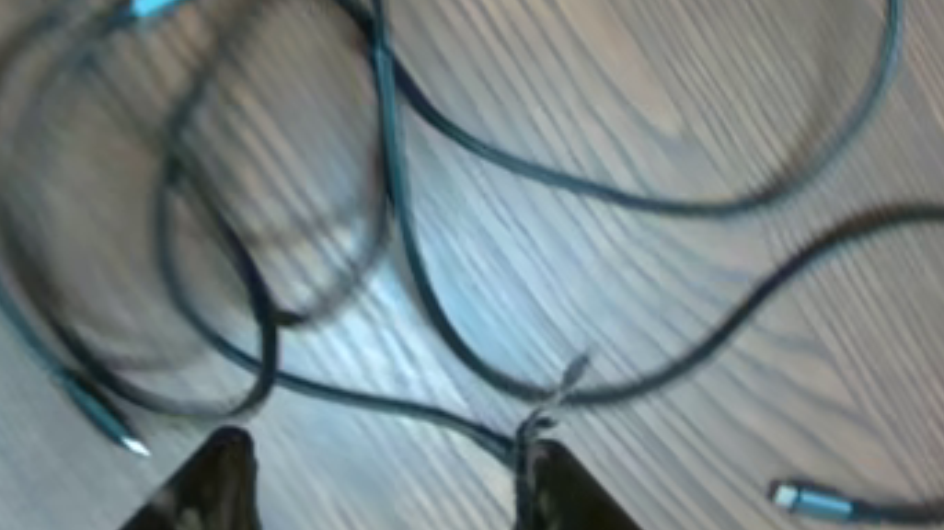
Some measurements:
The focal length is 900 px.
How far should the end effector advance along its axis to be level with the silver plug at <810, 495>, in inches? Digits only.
7.0
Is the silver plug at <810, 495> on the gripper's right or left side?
right
